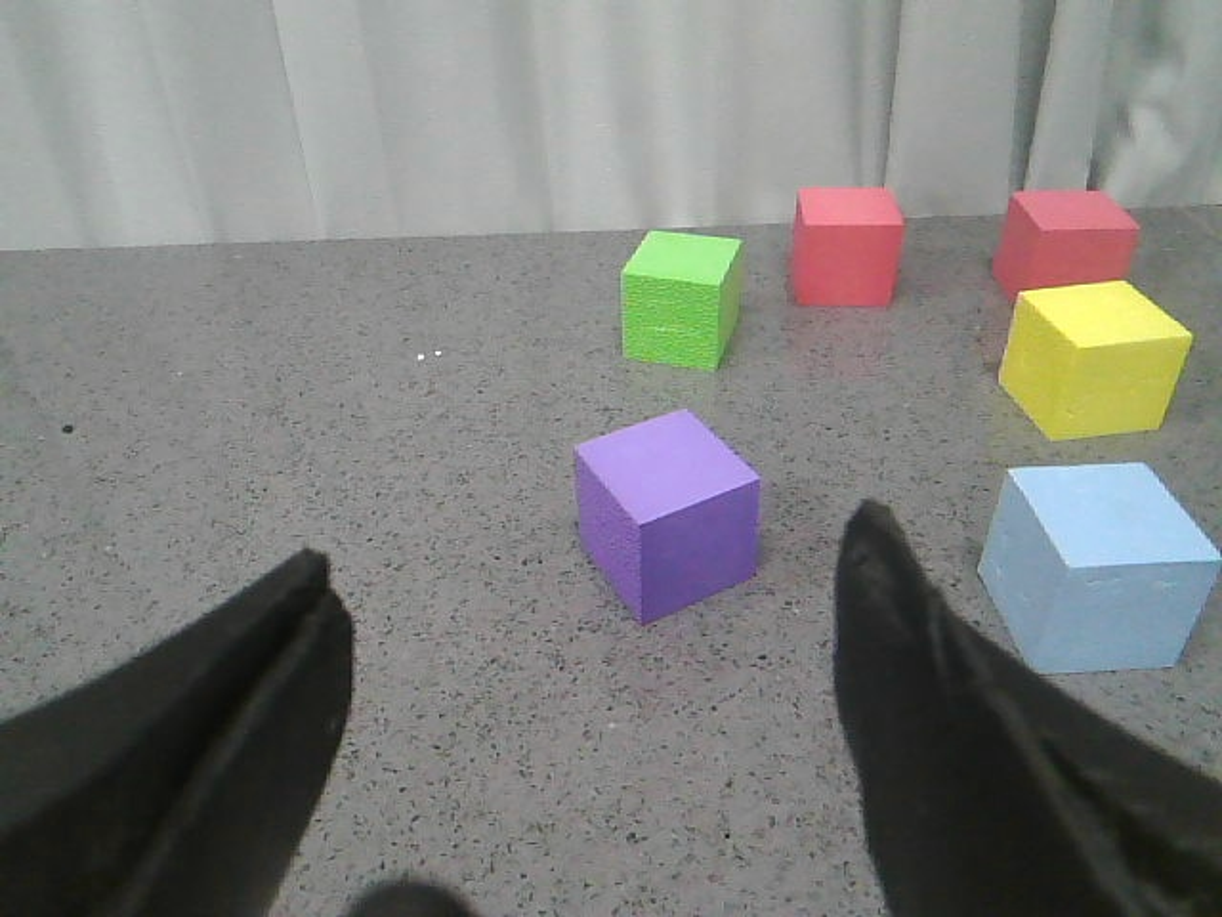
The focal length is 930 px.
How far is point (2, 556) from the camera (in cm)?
45.7
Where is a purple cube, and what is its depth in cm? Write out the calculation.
Position in the image: (669, 497)
Opposite edges: (634, 425), (707, 595)
Apparent span = sqrt((707 - 634)^2 + (595 - 425)^2) = 185 px
Physical span: about 8.2 cm
Distance from the camera = focal length * physical span / apparent span = 930 * 8.2 / 185 = 41.2 cm
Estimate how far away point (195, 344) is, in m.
0.617
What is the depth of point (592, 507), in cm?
41.7
